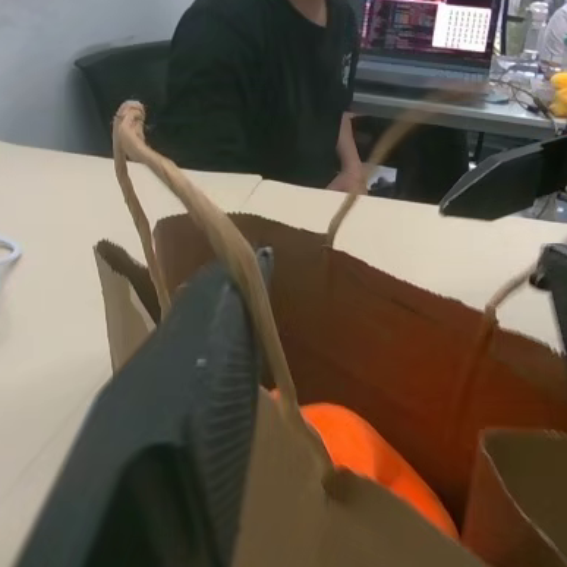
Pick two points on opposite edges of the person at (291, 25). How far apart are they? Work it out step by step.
Real size ≈ 30.2 cm
Edge pixels: (180, 19), (357, 29)
Size in the image = √((357 − 180)² + (29 − 19)²) = 177 px
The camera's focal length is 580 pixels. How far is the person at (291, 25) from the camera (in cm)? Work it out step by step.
Distance = focal length × real size / size in the image = 580 × 30.2 / 177 = 99.0 cm
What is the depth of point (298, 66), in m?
0.941
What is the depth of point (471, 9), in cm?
125.7
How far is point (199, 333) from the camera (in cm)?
7.2
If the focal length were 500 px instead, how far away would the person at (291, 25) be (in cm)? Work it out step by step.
Distance = focal length × real size / size in the image = 500 × 30.2 / 177 = 85.3 cm
